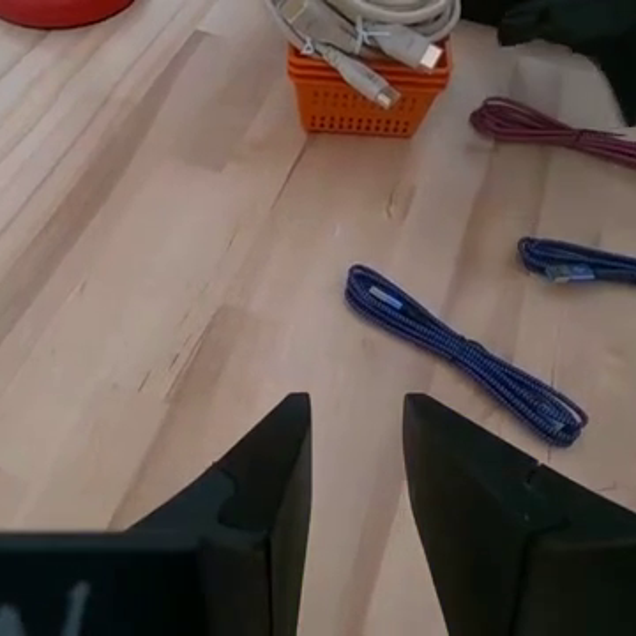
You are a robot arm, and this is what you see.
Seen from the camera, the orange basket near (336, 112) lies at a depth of four hundred twenty-six millimetres.
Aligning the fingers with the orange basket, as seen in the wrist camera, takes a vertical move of fifty-eight millimetres up.
